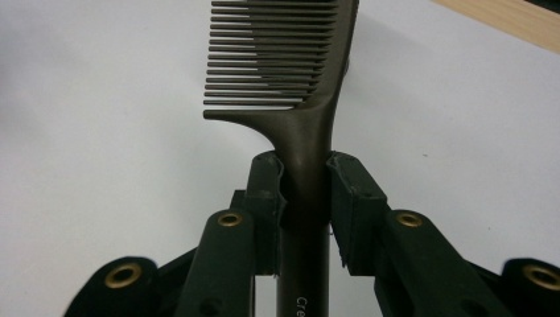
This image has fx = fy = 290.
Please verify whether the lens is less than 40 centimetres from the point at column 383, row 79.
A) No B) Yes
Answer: B
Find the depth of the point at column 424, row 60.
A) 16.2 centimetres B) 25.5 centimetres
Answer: B
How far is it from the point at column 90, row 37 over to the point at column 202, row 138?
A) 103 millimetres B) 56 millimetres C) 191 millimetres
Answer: C
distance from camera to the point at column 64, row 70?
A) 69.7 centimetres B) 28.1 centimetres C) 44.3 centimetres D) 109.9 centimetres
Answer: B
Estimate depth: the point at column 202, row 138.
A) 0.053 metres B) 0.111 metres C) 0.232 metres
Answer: C
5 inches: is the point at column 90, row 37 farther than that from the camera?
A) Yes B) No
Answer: A
